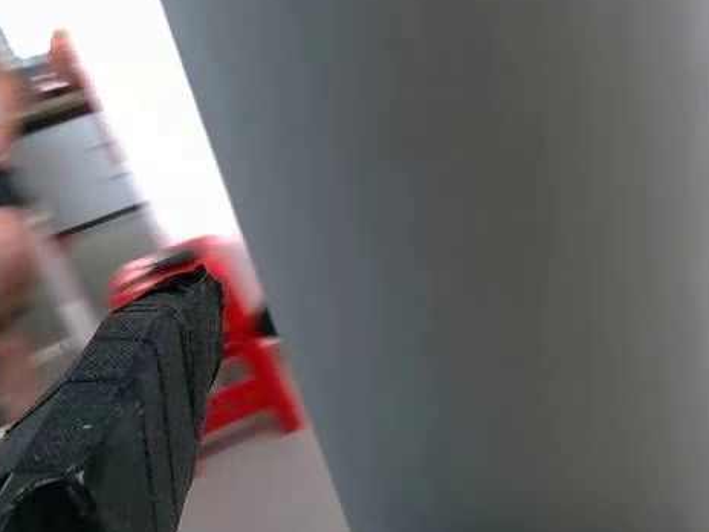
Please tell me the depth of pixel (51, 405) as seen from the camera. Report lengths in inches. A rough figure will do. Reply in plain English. Roughly 3 in.
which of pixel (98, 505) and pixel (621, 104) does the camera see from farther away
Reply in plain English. It would be pixel (98, 505).
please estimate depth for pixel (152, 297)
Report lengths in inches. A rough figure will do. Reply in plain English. Somewhere near 3 in.
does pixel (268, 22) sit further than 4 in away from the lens No.
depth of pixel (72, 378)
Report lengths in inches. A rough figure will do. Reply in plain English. 3 in.
